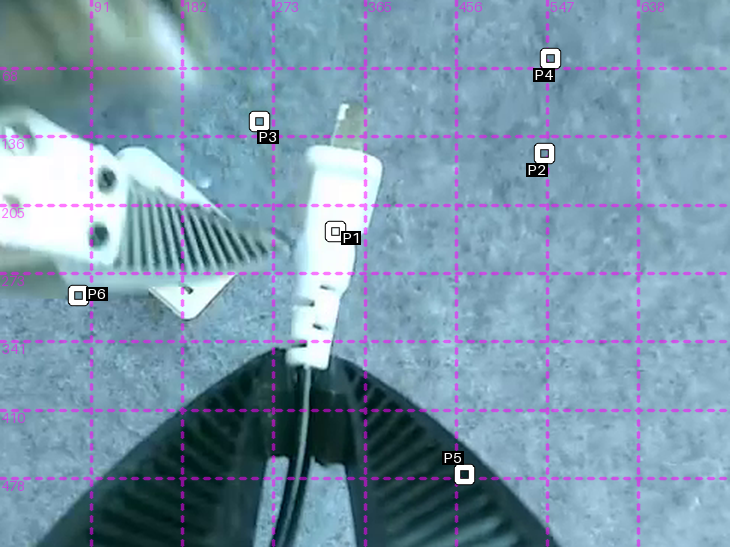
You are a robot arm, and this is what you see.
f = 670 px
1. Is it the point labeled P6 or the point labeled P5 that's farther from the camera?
point labeled P6
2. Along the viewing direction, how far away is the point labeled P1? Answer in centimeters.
12.3
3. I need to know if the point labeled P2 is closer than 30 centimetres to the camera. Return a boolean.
True
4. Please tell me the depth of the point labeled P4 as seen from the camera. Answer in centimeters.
21.4
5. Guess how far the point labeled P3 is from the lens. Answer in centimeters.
21.0
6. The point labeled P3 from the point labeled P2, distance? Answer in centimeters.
9.3
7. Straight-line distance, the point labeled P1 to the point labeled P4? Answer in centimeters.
12.7
